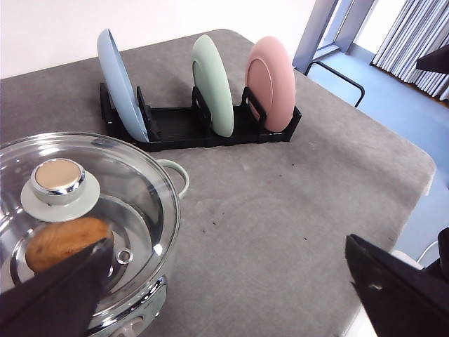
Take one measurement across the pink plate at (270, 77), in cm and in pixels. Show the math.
Actual size ~ 19.1 cm
Opposite edges: (270, 36), (270, 130)
Size in pixels = 130 - 36 = 94 px
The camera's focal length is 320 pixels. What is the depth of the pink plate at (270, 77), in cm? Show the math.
Depth = focal length * actual size / size in pixels = 320 * 19.1 / 94 = 65.0 cm
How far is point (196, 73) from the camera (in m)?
0.637
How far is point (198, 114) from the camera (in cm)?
71.1
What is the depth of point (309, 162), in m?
0.727
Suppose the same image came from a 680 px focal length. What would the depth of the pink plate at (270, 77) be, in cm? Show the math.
Depth = focal length * actual size / size in pixels = 680 * 19.1 / 94 = 138.2 cm
